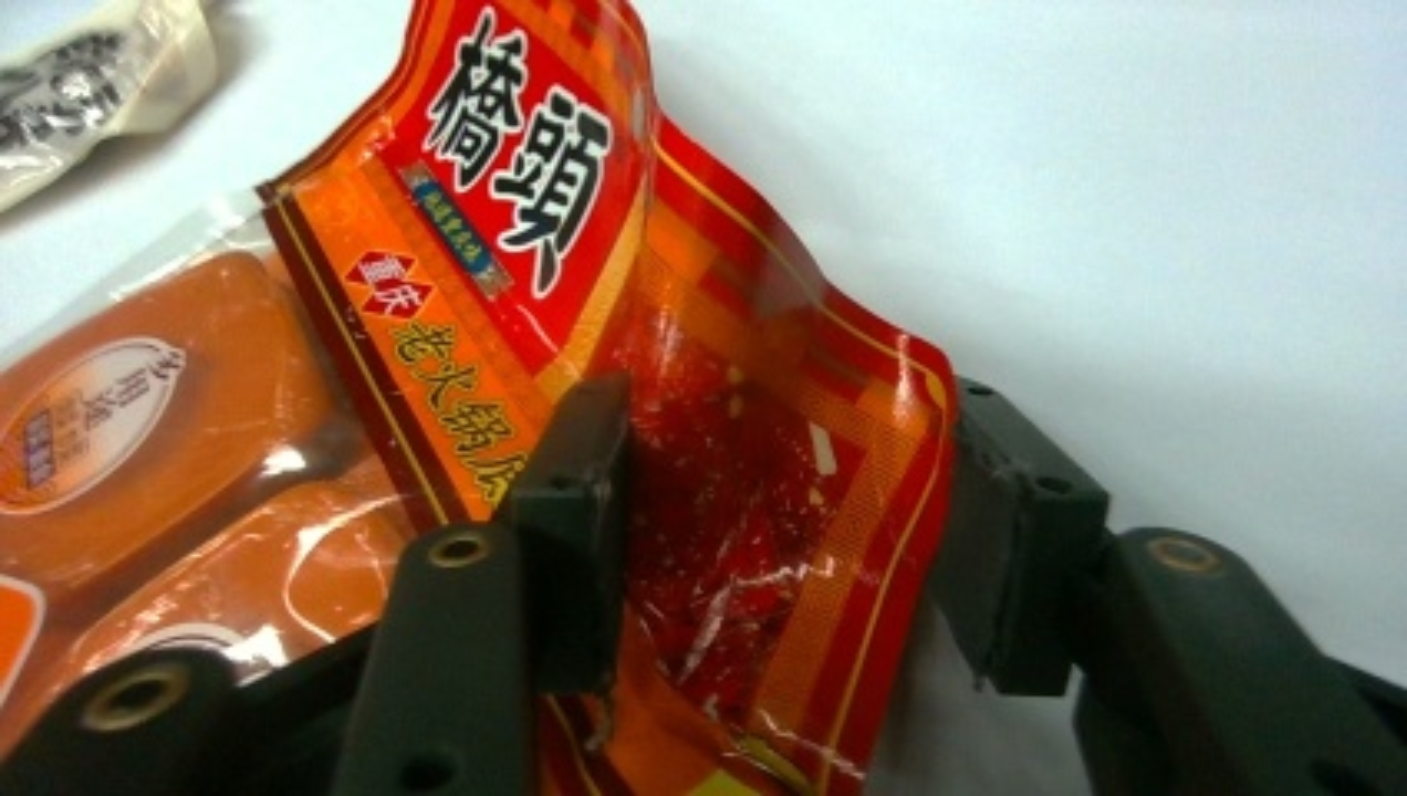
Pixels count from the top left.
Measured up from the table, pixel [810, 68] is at 0.0 cm.
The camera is 10.4 cm above the table.
